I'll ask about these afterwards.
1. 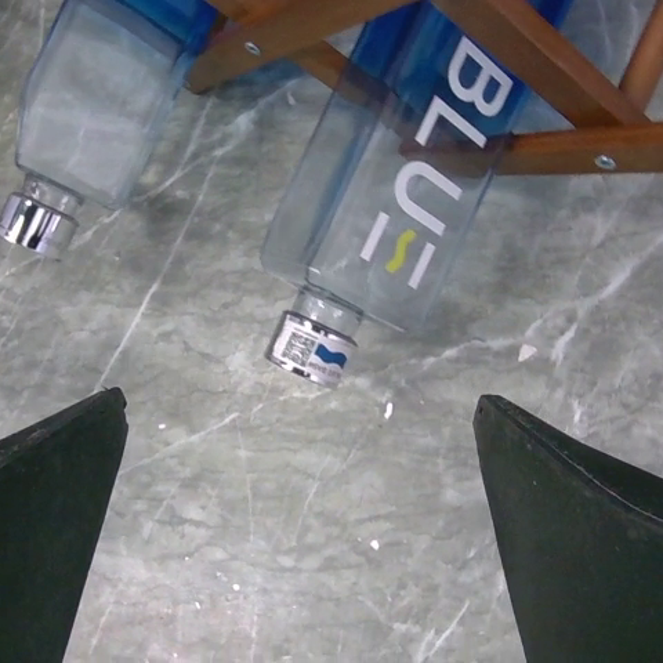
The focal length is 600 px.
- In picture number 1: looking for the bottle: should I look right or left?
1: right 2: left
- 2
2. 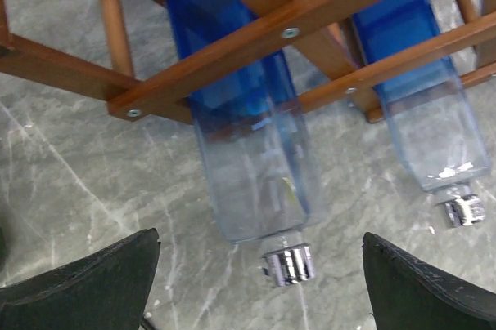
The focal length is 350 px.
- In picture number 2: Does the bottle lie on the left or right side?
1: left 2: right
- 2
